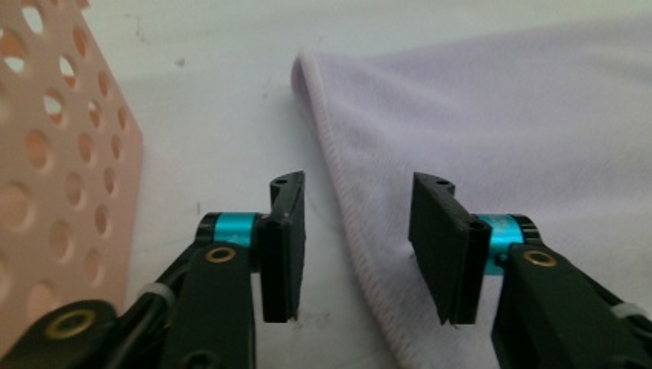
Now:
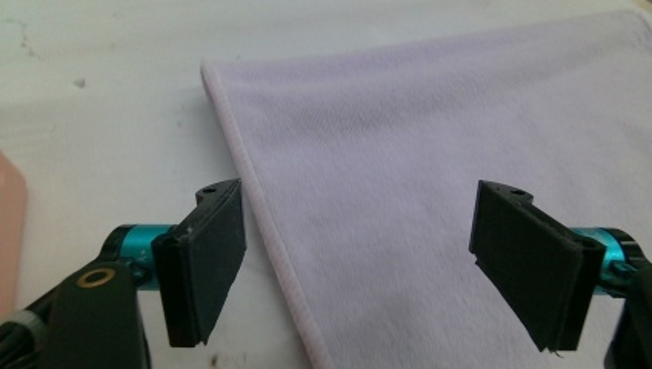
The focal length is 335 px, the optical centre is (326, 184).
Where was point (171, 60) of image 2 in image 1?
[258, 43]
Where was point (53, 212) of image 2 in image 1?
[153, 168]
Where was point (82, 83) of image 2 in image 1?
[181, 63]
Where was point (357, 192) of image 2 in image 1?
[443, 165]
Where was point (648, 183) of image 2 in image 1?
out of view
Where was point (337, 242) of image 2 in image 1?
hidden
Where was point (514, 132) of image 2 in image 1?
[629, 112]
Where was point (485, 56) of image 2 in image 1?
[587, 34]
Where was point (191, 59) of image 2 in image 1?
[276, 41]
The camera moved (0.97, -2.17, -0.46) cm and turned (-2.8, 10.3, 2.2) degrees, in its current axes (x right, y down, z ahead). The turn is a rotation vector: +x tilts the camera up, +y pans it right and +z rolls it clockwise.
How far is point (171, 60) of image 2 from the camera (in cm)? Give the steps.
Match in image 1: (258, 43)
Lens distortion: small
With the camera's turn undone = (258, 43) rotated by (2.8, -10.3, -2.2) degrees = (183, 19)
Disparity in y = 19 − 60 = -41 px
Pixels from centre = 19 − 184 = -165 px
Depth = (focal length × move down − pixels from centre × move ahead) ÷ disparity = (335 × (-2.17) − (-165) × (-0.46)) ÷ (-41) = (-726.95 − 75.9) ÷ (-41) = -802.85 ÷ (-41) = 19.6 cm
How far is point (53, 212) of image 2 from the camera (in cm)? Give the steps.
Match in image 1: (153, 168)
Lens distortion: small
With the camera's turn undone = (153, 168) rotated by (2.8, -10.3, -2.2) degrees = (66, 157)
Disparity in y = 157 − 212 = -55 px
Pixels from centre = 157 − 184 = -27 px
Depth = (focal length × move down − pixels from centre × move ahead) ÷ disparity = (335 × (-2.17) − (-27) × (-0.46)) ÷ (-55) = (-726.95 − 12.42) ÷ (-55) = -739.37 ÷ (-55) = 13.4 cm
